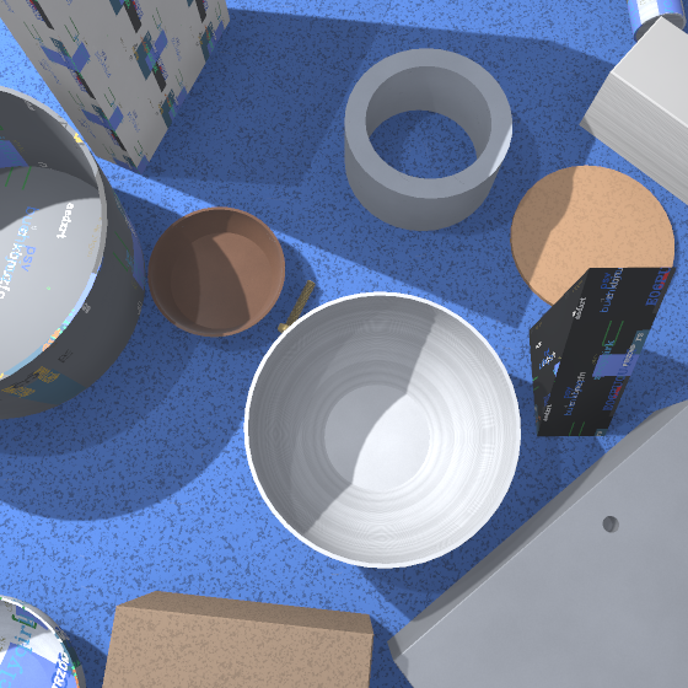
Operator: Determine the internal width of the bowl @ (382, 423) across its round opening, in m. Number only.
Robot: 0.139
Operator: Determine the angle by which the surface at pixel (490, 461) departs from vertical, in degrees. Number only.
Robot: 27
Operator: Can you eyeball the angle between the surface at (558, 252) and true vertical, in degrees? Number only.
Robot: 90
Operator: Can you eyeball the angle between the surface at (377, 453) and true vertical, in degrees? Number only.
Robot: 90
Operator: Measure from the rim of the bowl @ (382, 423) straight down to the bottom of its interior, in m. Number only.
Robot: 0.061
